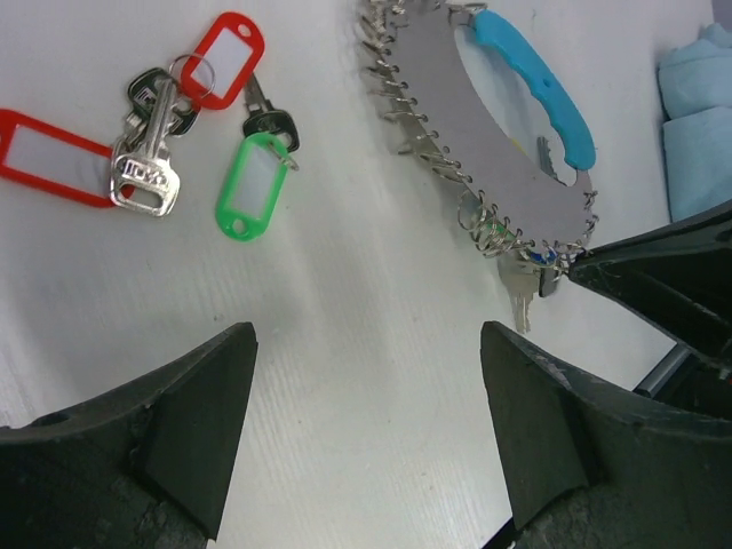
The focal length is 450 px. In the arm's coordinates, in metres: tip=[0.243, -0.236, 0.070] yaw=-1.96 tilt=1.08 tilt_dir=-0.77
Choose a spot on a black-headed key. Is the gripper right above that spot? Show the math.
Black-headed key: pixel (265, 119)
Spot straight below the gripper: (288, 326)
Offset right in the picture ≈ -0.014 m
Offset up in the picture ≈ 0.089 m
Picture right, in the arm's axes = (cos(yaw), sin(yaw)) = (cos(-1.96), sin(-1.96)) = (-0.379, -0.925)
Picture up, in the arm's axes = (-sin(yaw), cos(yaw)) = (0.925, -0.379)
Move = offset right * picture right + offset up * picture up = -0.014 * (-0.379, -0.925) + 0.089 * (0.925, -0.379) = (0.088, -0.021) m
New position = tip + move = (0.243, -0.236) + (0.088, -0.021) = (0.331, -0.257) m
Distance to move = sqrt(0.088^2 + (-0.021)^2) = 0.090 m
Lined up (within 0.02 m)? 0.090 >= 0.02, so no
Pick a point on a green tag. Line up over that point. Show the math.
Green tag: pixel (249, 193)
Spot straight below the gripper: (288, 326)
Offset right in the picture ≈ -0.020 m
Offset up in the picture ≈ 0.057 m
Picture right, in the arm's axes = (cos(yaw), sin(yaw)) = (cos(-1.96), sin(-1.96)) = (-0.379, -0.925)
Picture up, in the arm's axes = (-sin(yaw), cos(yaw)) = (0.925, -0.379)
Move = offset right * picture right + offset up * picture up = -0.020 * (-0.379, -0.925) + 0.057 * (0.925, -0.379) = (0.060, -0.003) m
New position = tip + move = (0.243, -0.236) + (0.060, -0.003) = (0.303, -0.239) m
Distance to move = sqrt(0.060^2 + (-0.003)^2) = 0.060 m
Lined up before moving (within 0.02 m)? 0.060 >= 0.02, so no
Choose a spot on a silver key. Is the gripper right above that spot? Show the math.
Silver key: pixel (519, 275)
Spot straight below the gripper: (288, 326)
Offset right in the picture ≈ 0.157 m
Offset up in the picture ≈ 0.029 m
Picture right, in the arm's axes = (cos(yaw), sin(yaw)) = (cos(-1.96), sin(-1.96)) = (-0.379, -0.925)
Picture up, in the arm's axes = (-sin(yaw), cos(yaw)) = (0.925, -0.379)
Move = offset right * picture right + offset up * picture up = 0.157 * (-0.379, -0.925) + 0.029 * (0.925, -0.379) = (-0.033, -0.156) m
New position = tip + move = (0.243, -0.236) + (-0.033, -0.156) = (0.210, -0.392) m
Distance to move = sqrt((-0.033)^2 + (-0.156)^2) = 0.159 m
Lined up (within 0.02 m)? 0.159 >= 0.02, so no
